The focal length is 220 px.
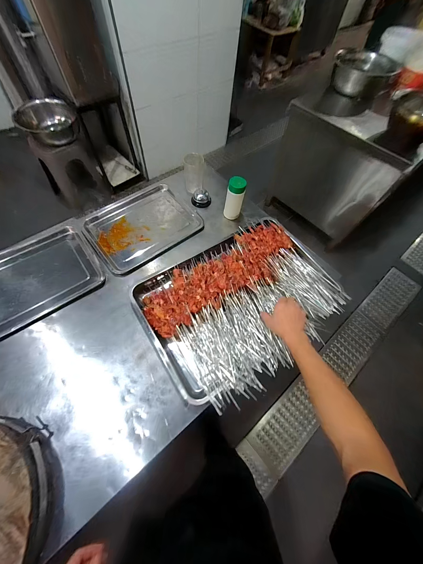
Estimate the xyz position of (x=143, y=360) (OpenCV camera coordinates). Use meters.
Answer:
(-0.189, 0.218, 0.612)

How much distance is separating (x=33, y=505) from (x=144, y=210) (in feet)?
2.743

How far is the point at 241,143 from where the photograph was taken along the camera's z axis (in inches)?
85.55

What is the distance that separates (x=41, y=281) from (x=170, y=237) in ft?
1.413

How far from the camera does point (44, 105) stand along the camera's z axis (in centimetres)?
146.5

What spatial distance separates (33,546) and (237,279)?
0.689 meters

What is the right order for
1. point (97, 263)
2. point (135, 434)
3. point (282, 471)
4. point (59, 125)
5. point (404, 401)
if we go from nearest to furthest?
point (135, 434) < point (97, 263) < point (282, 471) < point (404, 401) < point (59, 125)

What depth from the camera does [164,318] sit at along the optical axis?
24.63 inches

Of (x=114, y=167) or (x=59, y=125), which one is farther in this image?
(x=114, y=167)

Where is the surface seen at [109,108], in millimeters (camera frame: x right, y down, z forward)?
(-792, -1346, 1702)

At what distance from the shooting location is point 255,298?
26.14 inches

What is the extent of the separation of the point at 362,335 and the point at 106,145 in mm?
2490

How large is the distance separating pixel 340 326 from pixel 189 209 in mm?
1260

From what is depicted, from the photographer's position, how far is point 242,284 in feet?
2.156

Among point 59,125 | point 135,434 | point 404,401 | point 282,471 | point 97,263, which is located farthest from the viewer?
point 59,125

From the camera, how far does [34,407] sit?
0.532 metres

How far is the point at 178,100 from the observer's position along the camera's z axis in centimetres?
170.8

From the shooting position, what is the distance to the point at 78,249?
29.34 inches

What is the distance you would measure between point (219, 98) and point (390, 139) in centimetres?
135.2

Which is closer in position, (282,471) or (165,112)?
(282,471)

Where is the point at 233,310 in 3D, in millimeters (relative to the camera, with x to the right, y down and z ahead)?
(63, 83, 639)

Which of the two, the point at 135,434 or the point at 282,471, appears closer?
the point at 135,434

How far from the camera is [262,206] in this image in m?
1.960
